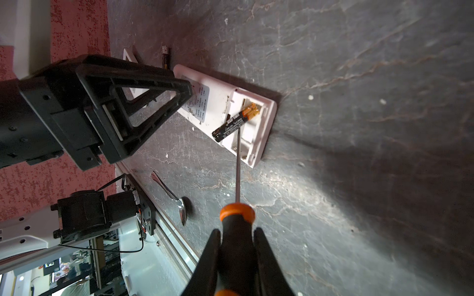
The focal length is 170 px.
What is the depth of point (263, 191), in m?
0.153
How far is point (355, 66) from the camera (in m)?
0.097
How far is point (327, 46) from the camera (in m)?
0.106
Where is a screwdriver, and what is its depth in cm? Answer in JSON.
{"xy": [237, 254], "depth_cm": 7.3}
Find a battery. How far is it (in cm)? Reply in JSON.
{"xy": [236, 121], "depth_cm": 13.9}
